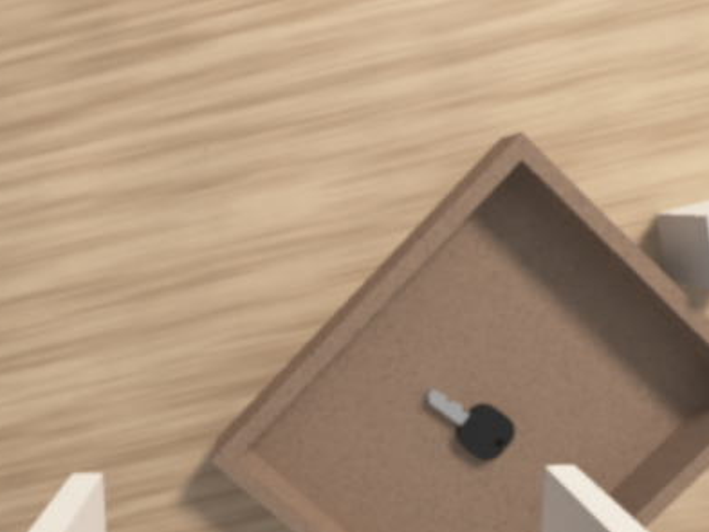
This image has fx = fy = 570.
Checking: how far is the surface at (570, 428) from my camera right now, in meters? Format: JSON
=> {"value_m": 0.263}
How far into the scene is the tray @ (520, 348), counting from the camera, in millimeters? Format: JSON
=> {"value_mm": 256}
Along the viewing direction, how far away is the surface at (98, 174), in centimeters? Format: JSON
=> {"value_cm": 22.7}
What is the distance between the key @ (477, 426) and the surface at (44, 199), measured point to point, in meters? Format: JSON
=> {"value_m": 0.208}
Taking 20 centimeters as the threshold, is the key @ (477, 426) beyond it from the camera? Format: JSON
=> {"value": true}
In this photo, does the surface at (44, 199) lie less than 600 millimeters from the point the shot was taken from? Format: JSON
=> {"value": true}
